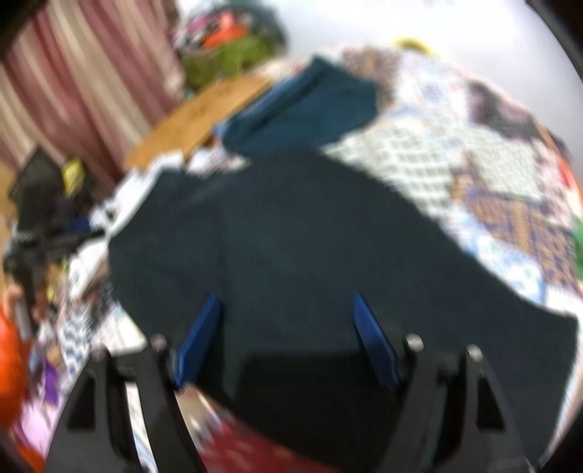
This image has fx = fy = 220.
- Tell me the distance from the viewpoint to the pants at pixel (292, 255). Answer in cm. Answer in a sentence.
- Measured from the camera, the pants at pixel (292, 255) is 14.5 centimetres away.
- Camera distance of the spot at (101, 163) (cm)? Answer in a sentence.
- Seen from the camera, the spot at (101, 163) lies at a depth of 104.8 centimetres.
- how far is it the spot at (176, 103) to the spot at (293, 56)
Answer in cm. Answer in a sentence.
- Measured point to point, the spot at (176, 103) and the spot at (293, 56) are 93.1 centimetres apart.
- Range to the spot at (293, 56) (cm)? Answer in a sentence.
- The spot at (293, 56) appears at a camera distance of 123.7 centimetres.
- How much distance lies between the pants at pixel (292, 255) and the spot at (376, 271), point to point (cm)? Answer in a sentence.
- The distance of the pants at pixel (292, 255) from the spot at (376, 271) is about 5.4 centimetres.
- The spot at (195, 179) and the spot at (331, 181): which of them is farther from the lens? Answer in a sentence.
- Measured from the camera, the farther of the spot at (195, 179) and the spot at (331, 181) is the spot at (195, 179).
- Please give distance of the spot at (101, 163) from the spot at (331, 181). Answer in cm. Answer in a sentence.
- Measured in 3D, the distance from the spot at (101, 163) to the spot at (331, 181) is 159.0 centimetres.
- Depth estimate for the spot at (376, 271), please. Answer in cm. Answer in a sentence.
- The range from the camera to the spot at (376, 271) is 12.6 centimetres.
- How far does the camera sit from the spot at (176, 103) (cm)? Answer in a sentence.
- Seen from the camera, the spot at (176, 103) lies at a depth of 128.2 centimetres.
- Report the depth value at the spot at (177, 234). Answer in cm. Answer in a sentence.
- From the lens, the spot at (177, 234) is about 19.1 centimetres away.
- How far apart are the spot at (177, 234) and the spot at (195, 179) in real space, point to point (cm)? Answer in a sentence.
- The real-world distance between the spot at (177, 234) and the spot at (195, 179) is approximately 14.0 centimetres.
